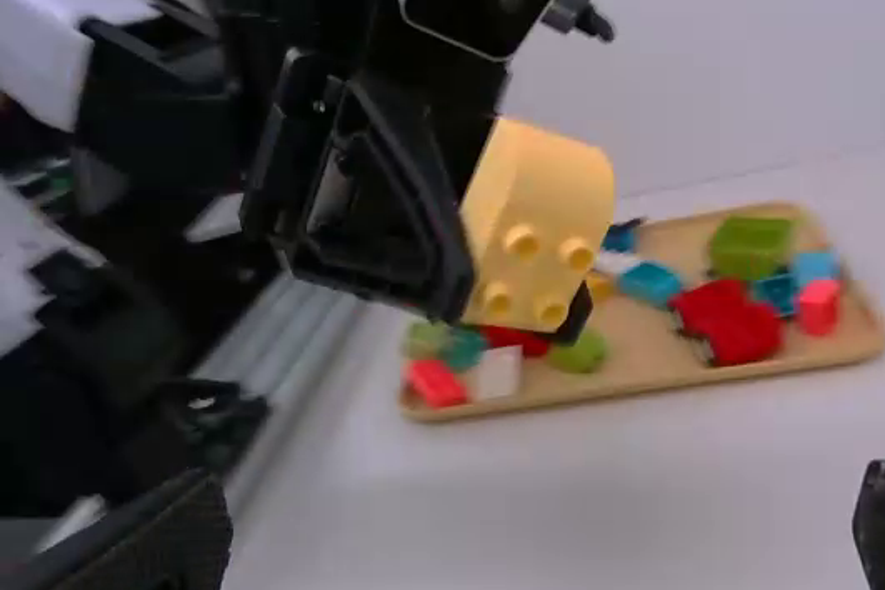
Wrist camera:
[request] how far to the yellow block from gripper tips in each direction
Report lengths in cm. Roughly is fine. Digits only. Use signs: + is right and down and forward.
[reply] [+0, -2, +8]
